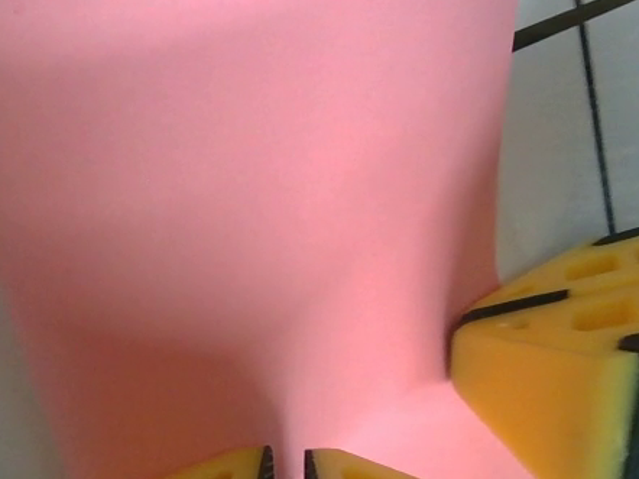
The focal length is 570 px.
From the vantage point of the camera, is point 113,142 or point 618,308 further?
point 618,308

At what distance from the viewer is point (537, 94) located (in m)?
0.14

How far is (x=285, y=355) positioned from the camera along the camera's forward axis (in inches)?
3.64

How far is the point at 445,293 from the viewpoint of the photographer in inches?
4.64

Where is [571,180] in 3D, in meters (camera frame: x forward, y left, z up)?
(0.146, -0.062, 0.015)

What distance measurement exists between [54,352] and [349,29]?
0.07 m

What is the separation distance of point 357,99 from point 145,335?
5.1cm

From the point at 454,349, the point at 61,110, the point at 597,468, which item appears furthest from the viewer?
the point at 454,349

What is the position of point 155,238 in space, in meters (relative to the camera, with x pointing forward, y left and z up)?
(0.077, 0.023, 0.000)

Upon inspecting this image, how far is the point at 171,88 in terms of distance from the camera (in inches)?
3.01

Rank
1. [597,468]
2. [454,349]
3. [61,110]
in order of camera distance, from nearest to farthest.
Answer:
[61,110] → [597,468] → [454,349]

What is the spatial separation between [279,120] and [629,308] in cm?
6.8

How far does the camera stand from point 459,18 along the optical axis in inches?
4.32

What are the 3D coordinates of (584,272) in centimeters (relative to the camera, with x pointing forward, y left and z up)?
(12.4, -5.6, -0.7)

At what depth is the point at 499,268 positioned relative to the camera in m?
0.13

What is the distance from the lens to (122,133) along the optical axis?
74mm

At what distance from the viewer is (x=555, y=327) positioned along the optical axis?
103 millimetres

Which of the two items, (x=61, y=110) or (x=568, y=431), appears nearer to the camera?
(x=61, y=110)

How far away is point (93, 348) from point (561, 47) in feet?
0.41

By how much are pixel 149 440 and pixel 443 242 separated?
6.6 cm

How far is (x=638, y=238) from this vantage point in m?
0.12

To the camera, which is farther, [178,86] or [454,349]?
[454,349]
